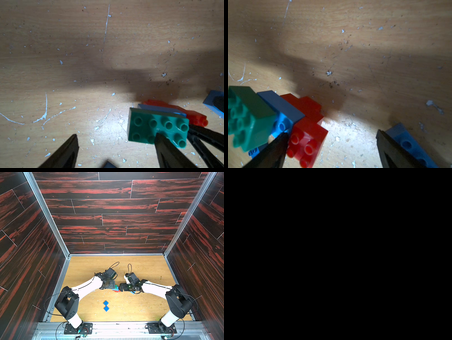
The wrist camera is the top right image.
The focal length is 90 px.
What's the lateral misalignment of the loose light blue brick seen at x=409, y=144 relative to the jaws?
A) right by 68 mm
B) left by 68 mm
A
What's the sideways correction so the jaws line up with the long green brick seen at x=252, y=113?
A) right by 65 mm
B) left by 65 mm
B
